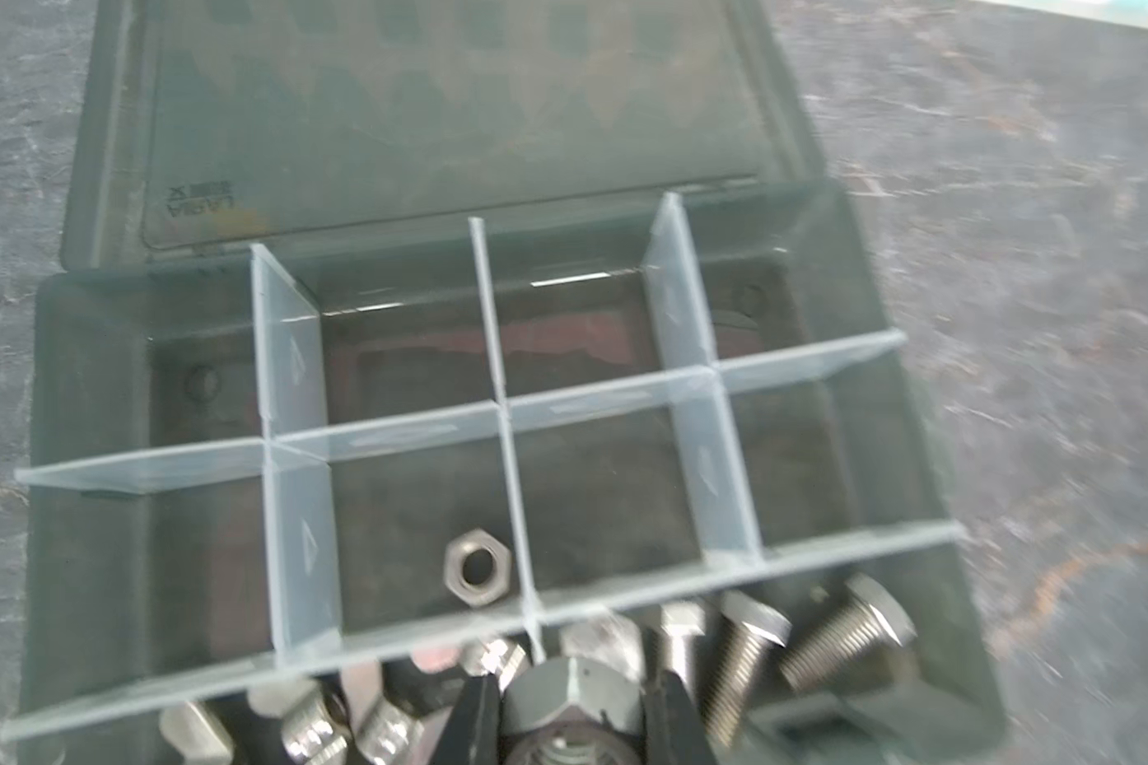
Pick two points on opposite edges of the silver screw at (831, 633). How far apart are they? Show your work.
Actual span ~ 4.4 cm
Edge pixels: (787, 654), (897, 602)
Span in the image = sqrt((897 - 787)**2 + (654 - 602)**2) = 122 px
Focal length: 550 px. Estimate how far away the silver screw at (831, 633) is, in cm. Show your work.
Depth = focal length * actual span / span in the image = 550 * 4.4 / 122 = 19.8 cm
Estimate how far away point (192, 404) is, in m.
0.225
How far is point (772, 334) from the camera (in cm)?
25.3
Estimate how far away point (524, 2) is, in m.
0.283
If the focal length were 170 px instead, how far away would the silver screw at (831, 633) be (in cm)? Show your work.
Depth = focal length * actual span / span in the image = 170 * 4.4 / 122 = 6.1 cm
